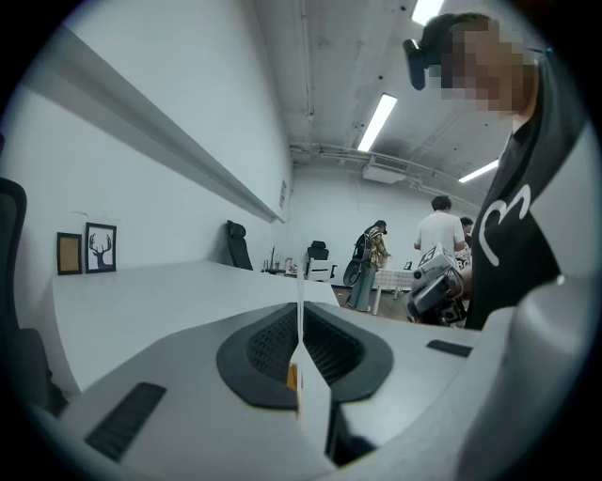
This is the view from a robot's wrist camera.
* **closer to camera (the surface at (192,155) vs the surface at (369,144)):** surface at (192,155)
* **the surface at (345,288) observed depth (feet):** 10.5
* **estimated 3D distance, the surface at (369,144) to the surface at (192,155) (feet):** 8.0
